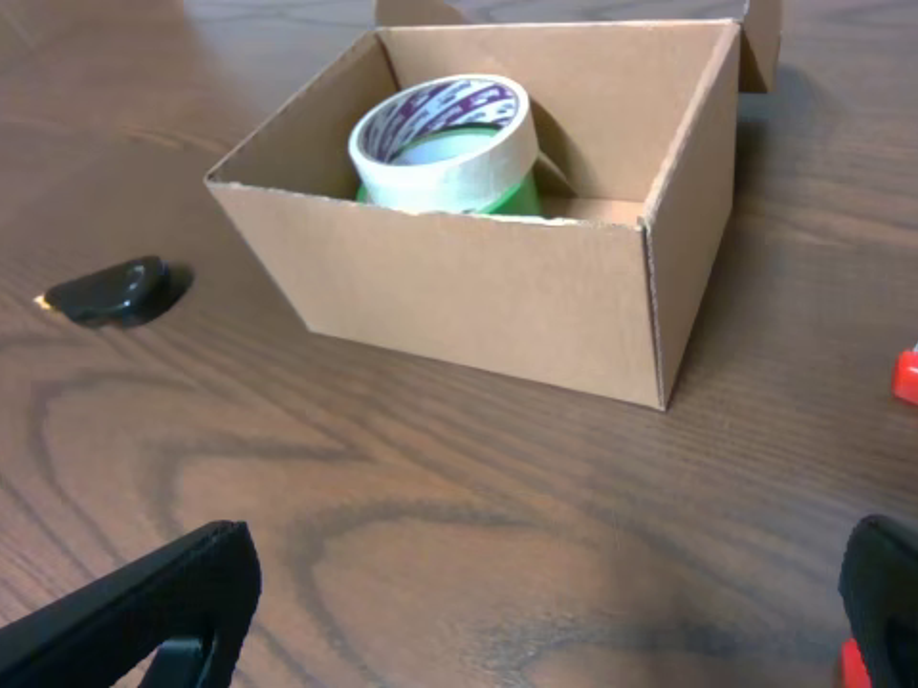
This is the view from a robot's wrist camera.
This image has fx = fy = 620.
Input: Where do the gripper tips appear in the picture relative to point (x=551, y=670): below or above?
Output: above
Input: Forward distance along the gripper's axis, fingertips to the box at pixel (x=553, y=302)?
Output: 13.7 centimetres
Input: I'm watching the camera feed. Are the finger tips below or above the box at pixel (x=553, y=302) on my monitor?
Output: below
